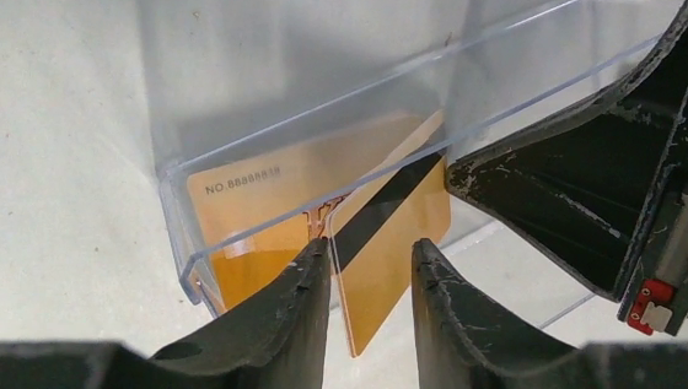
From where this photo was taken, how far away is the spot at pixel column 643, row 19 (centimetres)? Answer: 23.9 centimetres
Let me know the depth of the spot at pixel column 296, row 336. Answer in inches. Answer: 3.4 inches
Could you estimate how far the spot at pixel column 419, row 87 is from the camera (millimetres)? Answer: 205 millimetres
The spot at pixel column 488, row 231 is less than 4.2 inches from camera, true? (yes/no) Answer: no
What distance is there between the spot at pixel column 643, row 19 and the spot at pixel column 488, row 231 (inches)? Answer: 4.9 inches
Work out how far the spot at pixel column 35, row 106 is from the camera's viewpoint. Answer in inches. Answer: 6.2 inches
